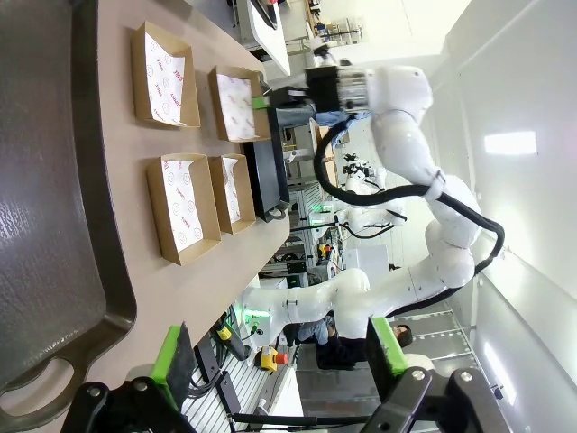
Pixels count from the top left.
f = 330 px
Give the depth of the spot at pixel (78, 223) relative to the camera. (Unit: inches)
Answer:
10.7 in
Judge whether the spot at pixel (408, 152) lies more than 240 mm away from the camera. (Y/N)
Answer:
Y
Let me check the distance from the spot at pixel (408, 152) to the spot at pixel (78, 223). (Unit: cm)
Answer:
51.2 cm
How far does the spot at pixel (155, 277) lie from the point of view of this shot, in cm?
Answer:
38.9 cm
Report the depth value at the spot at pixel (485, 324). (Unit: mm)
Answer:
3336 mm
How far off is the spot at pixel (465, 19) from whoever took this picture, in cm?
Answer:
283.6 cm
